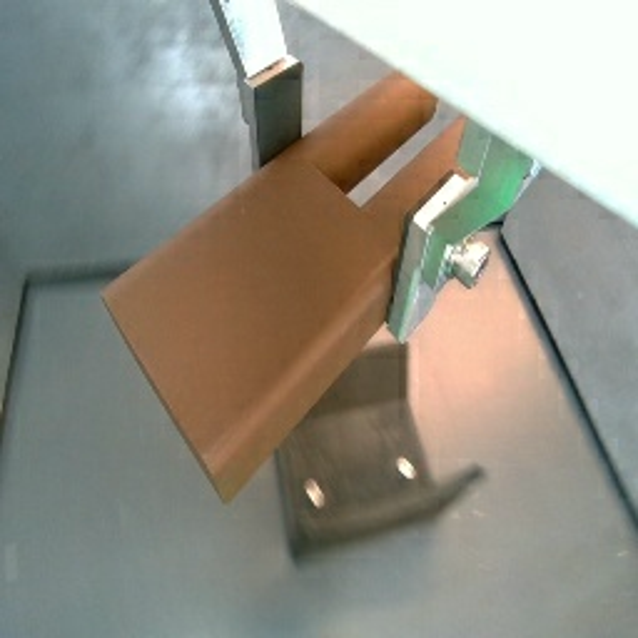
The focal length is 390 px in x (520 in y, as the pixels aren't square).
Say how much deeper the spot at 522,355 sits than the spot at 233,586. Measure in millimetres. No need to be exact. 117
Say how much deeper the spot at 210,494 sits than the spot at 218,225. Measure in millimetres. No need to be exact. 158
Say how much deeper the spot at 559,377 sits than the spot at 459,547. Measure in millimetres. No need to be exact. 81
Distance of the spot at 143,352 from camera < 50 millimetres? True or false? false
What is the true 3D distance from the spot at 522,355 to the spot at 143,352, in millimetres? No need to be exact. 378
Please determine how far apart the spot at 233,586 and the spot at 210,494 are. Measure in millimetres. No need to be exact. 52
